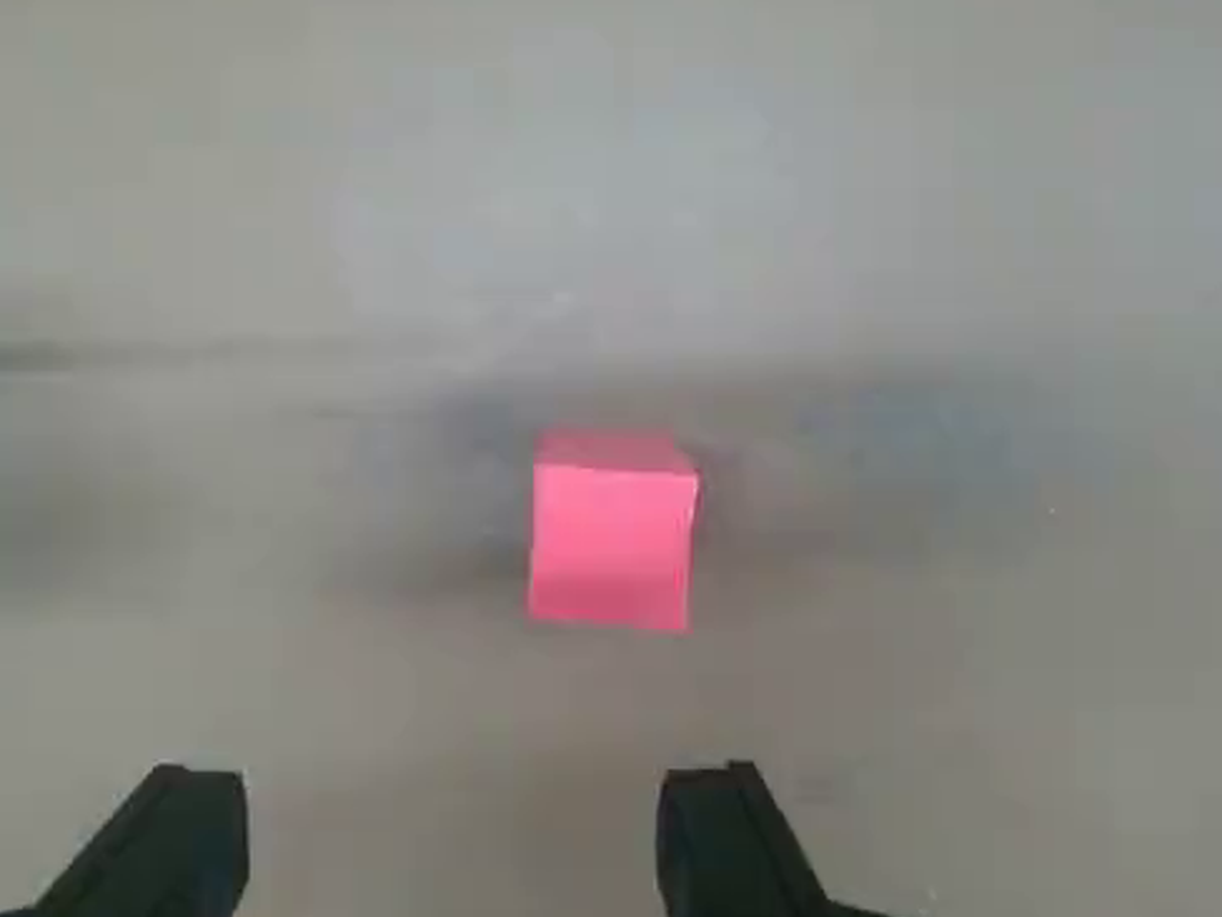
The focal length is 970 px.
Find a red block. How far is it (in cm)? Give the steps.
Pixel: (617, 494)
Opposite edges: (534, 527), (689, 534)
Span in pixels = sqrt((689 - 534)**2 + (534 - 527)**2) = 155 px
Actual span ~ 5.7 cm
Depth = focal length * actual span / span in pixels = 970 * 5.7 / 155 = 35.7 cm
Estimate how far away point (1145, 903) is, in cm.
49.9
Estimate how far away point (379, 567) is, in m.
0.496
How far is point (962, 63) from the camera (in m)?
0.436
